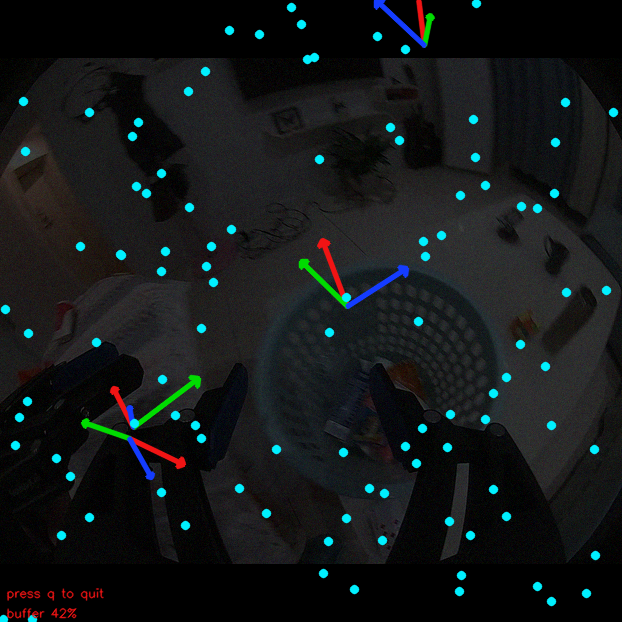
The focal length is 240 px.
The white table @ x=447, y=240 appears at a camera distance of 612 mm.
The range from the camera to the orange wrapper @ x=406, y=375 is 379 mm.
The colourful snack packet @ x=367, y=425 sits 308 mm from the camera.
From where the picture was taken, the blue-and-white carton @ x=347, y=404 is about 339 mm away.
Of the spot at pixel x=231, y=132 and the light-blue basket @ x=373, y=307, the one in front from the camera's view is the light-blue basket @ x=373, y=307.
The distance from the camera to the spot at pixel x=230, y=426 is 82 mm.
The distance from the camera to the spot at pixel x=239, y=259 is 1478 mm.
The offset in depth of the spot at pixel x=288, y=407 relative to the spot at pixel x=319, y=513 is -353 mm.
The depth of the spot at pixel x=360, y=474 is 189 mm.
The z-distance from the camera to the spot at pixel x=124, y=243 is 1342 mm.
